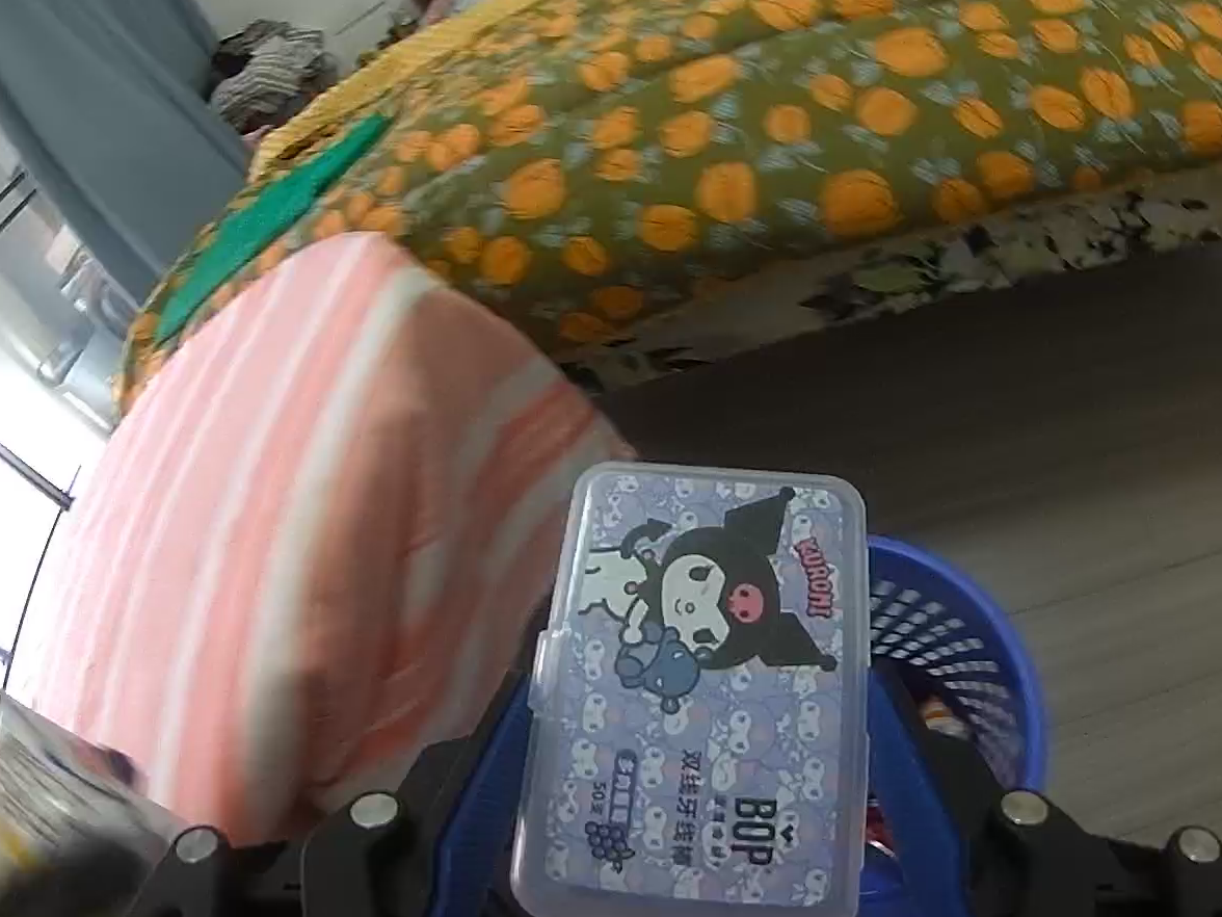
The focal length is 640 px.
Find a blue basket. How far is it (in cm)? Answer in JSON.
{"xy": [955, 647], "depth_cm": 39.3}
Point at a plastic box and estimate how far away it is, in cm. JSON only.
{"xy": [695, 768], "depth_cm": 10.0}
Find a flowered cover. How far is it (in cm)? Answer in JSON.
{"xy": [857, 69], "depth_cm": 35.0}
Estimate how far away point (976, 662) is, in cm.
37.2
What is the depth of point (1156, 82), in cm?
28.3
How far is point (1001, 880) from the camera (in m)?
0.065
